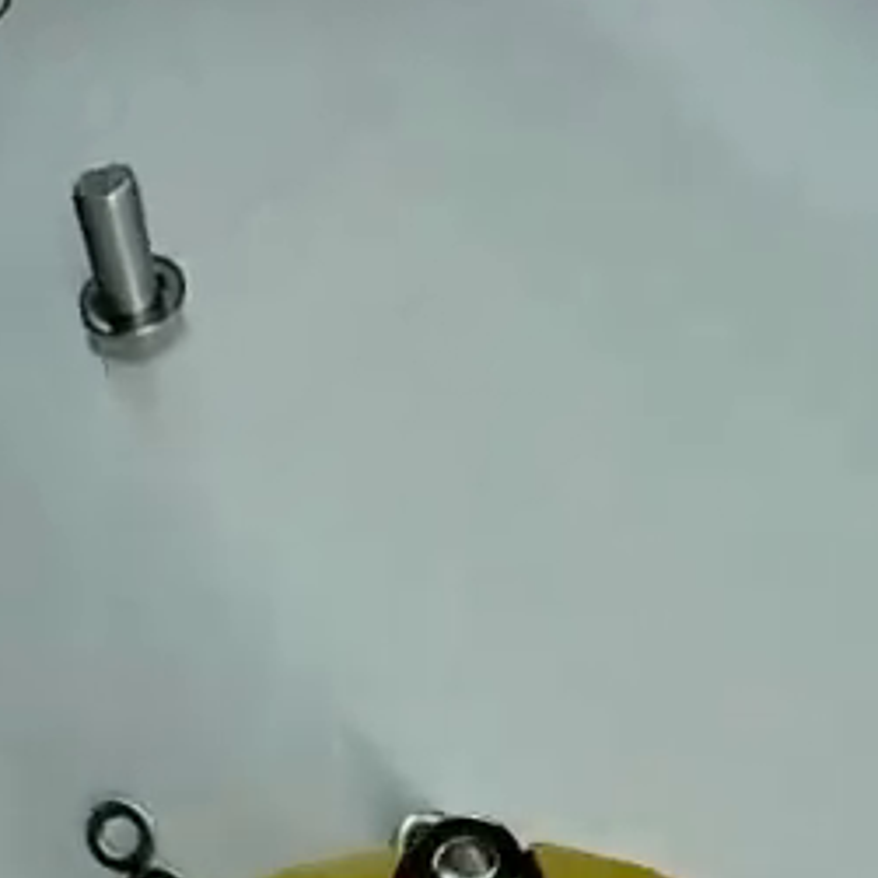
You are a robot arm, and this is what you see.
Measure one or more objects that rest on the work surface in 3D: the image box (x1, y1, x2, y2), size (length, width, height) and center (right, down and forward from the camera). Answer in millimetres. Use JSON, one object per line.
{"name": "silver metal bolt", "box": [73, 164, 185, 357], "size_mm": [34, 25, 68], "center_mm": [-95, -52, 209]}

